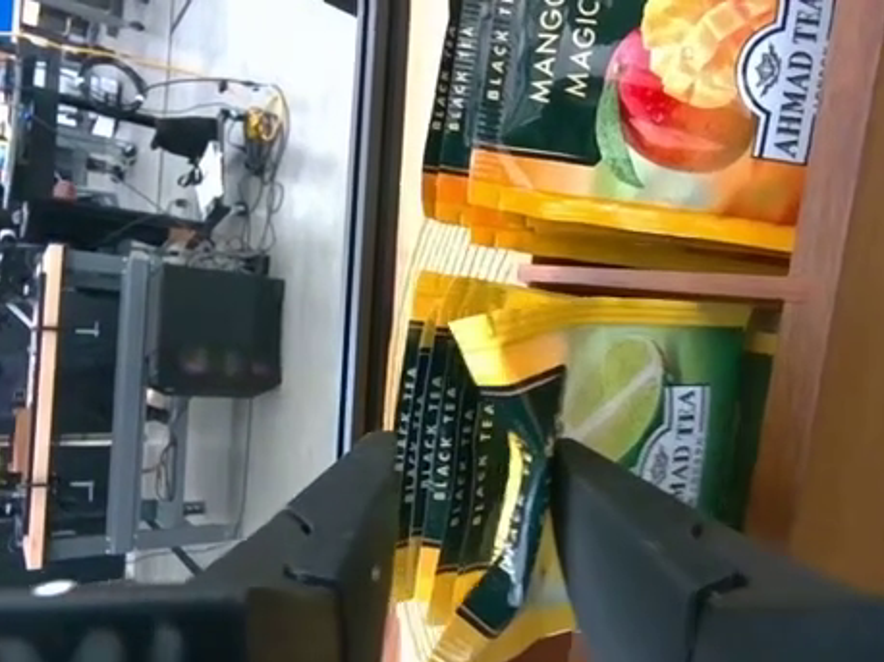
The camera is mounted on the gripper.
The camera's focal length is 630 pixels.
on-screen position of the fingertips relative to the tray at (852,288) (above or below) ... Below.
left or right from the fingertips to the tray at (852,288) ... Right.
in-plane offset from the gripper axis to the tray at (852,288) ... 0.062 metres right, then 0.030 metres up.
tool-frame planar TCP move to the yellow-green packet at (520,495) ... 0.006 metres right, then 0.003 metres down.
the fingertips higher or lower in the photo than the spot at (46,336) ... Lower.
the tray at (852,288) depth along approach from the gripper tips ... 0.005 metres.
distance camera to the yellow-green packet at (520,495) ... 0.105 metres.
